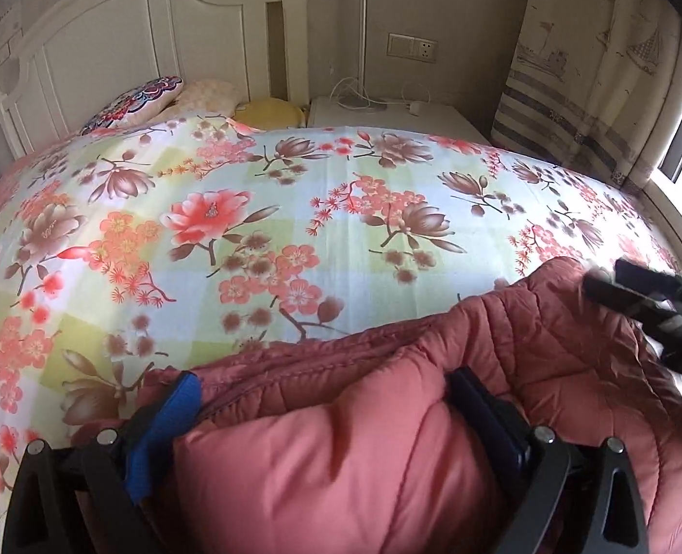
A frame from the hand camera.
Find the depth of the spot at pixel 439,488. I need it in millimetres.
About 70 millimetres.
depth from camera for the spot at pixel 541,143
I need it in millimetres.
I'd estimate 637 millimetres.
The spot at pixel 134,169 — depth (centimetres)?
That's 23.7 centimetres.
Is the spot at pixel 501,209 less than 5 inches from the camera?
No
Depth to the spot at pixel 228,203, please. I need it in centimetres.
Roughly 24.7 centimetres.
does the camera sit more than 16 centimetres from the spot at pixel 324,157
Yes
